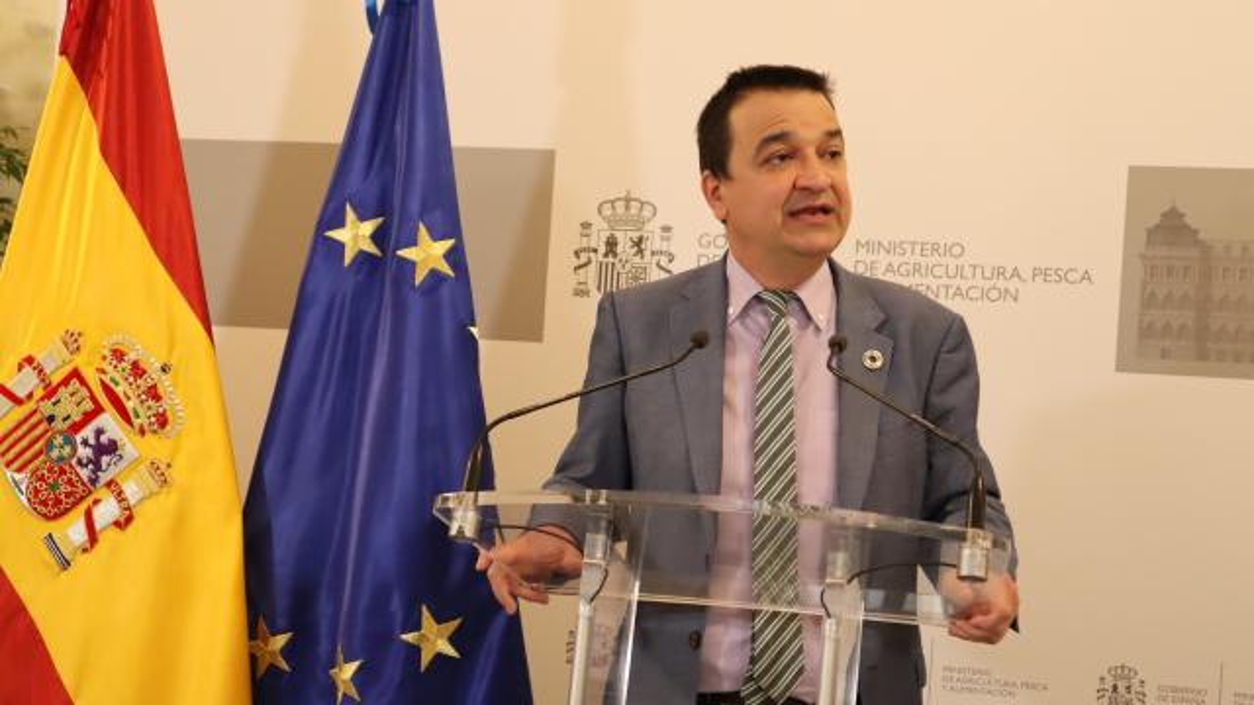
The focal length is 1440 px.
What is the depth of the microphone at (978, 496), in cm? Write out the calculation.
Edge pixels: (834, 335), (986, 578)
Physical size parallel to the image plane ≈ 37.5 cm
Size in pixels = √((986 − 834)² + (578 − 335)²) = 287 px
Depth = focal length × physical size ÷ size in pixels = 1440 × 37.5 ÷ 287 = 188.2 cm
